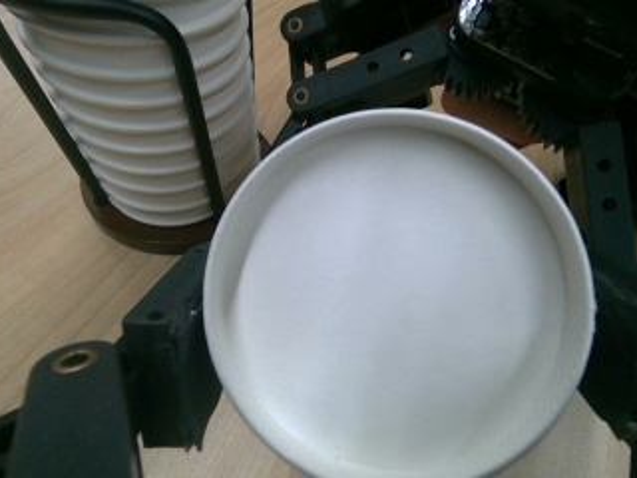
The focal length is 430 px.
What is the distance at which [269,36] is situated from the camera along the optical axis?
1.172 feet

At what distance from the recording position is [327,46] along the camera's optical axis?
0.442 ft

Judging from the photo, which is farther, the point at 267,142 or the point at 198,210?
the point at 267,142

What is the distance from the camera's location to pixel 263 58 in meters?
0.339

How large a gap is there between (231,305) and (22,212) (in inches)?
8.75

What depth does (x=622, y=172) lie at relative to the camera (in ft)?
0.337

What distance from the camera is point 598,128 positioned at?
10.6cm

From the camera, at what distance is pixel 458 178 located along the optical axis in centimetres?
6.9

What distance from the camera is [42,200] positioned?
0.813 ft

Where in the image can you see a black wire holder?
[190,110]

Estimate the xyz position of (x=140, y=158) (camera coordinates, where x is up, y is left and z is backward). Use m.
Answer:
(0.035, 0.077, -0.191)

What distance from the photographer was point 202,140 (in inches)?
7.18

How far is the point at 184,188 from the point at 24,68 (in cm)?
7.4

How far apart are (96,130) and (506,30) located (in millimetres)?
158

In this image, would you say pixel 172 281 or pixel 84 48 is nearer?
pixel 172 281

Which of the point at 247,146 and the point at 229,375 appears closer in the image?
the point at 229,375

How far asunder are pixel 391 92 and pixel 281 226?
0.069 meters

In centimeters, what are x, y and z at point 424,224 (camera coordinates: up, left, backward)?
(0.2, -1.8, -7.1)
